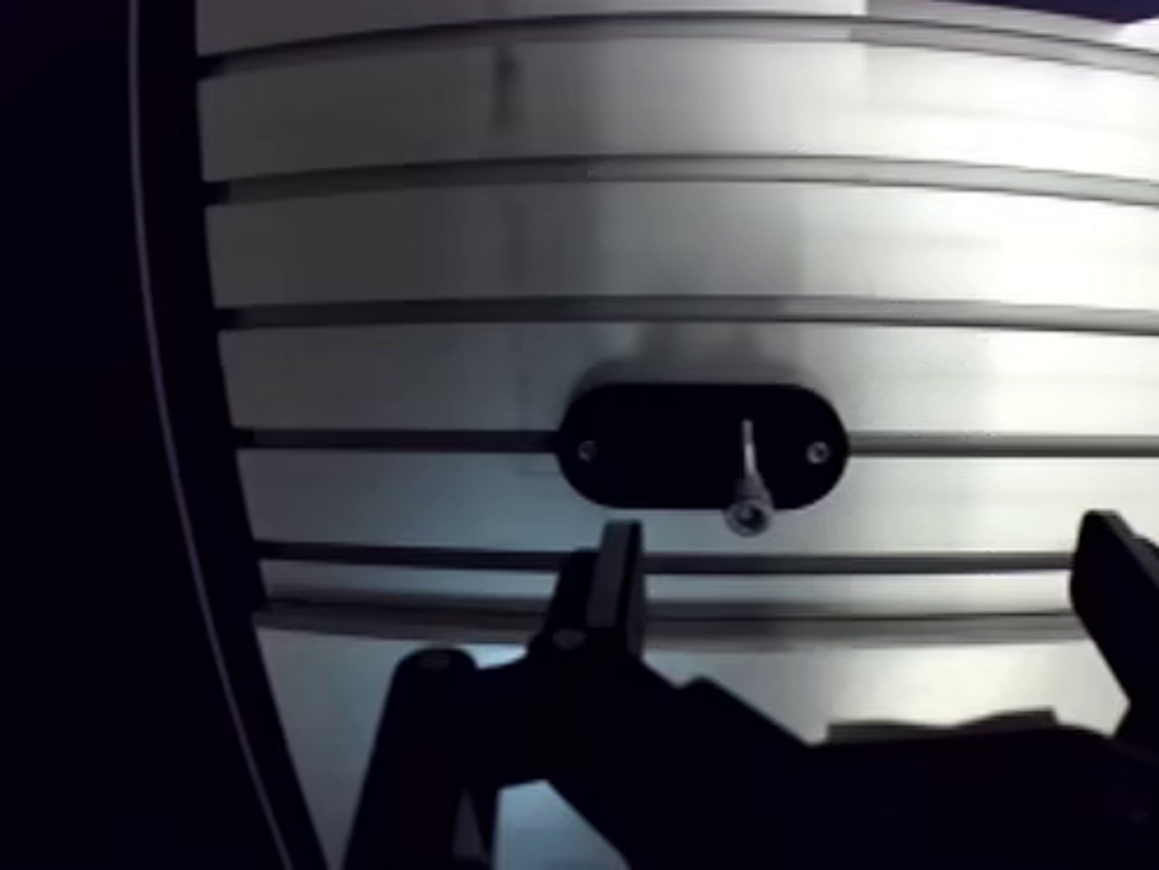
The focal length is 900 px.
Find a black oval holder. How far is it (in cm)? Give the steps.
Position in the image: (630, 444)
Edge pixels: (551, 445), (846, 461)
Span in pixels = √((846 - 551)² + (461 - 445)²) = 295 px
True span ≈ 10.6 cm
Depth = focal length × true span / span in pixels = 900 × 10.6 / 295 = 32.3 cm
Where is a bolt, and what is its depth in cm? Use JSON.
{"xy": [749, 476], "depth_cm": 28.9}
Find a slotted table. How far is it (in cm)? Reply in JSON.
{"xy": [1008, 274], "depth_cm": 30.6}
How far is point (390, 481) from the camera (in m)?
0.34
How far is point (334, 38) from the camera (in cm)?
28.1
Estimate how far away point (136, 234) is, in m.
0.29
